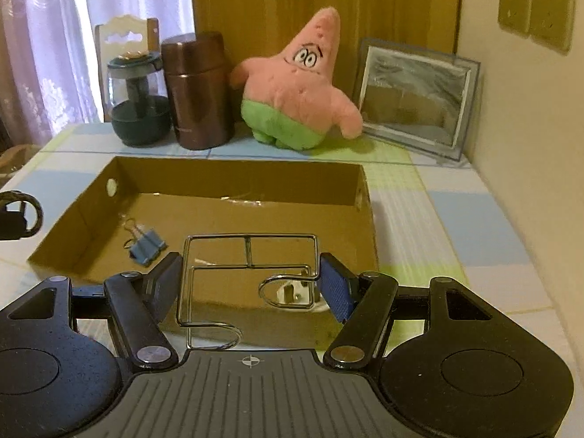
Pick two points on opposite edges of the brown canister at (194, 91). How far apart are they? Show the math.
True span ≈ 10.2 cm
Endpoints: (168, 96), (227, 85)
Apparent span = √((227 - 168)² + (96 - 85)²) = 60 px
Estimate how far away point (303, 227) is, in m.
0.394
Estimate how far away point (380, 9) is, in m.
0.500
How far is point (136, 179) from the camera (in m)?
0.457
